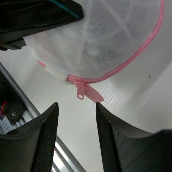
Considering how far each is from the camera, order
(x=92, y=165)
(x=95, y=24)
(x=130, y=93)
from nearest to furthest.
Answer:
(x=95, y=24)
(x=130, y=93)
(x=92, y=165)

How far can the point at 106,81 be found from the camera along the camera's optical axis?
0.255 meters

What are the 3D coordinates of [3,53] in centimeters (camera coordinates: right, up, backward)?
(-25.7, 10.2, -42.2)

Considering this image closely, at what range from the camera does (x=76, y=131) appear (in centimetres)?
28.0

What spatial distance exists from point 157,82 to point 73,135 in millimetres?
184

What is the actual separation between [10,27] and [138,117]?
8.27 inches

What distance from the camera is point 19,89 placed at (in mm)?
375

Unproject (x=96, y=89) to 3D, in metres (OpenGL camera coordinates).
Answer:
(0.020, -0.006, -0.263)

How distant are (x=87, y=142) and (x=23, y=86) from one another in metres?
0.226

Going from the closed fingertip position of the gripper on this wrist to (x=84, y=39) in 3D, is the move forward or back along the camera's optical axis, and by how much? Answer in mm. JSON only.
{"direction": "back", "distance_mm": 19}

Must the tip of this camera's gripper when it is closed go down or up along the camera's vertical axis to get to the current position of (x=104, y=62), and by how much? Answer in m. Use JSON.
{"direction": "up", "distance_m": 0.044}

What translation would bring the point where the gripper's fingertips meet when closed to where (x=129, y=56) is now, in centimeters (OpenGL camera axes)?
(5.7, 5.2, -0.3)

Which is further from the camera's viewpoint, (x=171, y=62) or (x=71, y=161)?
(x=71, y=161)

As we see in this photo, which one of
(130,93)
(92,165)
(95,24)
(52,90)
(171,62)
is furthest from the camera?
(52,90)

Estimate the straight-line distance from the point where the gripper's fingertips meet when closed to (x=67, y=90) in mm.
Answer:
150

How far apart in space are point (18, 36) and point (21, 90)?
0.915ft

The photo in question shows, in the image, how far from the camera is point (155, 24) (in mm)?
156

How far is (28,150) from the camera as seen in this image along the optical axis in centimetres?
6.0

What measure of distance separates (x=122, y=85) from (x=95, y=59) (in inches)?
4.68

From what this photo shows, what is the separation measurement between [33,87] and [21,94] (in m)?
0.048

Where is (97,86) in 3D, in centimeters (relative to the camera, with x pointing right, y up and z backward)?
(2.1, -0.1, -26.4)

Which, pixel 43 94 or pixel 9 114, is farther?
pixel 9 114

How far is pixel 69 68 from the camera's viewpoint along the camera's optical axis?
13.7 centimetres

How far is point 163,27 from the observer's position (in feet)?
0.708

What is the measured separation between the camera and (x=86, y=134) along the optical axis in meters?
0.268

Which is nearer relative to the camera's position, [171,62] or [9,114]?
[171,62]

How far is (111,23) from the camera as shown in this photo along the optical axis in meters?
0.132
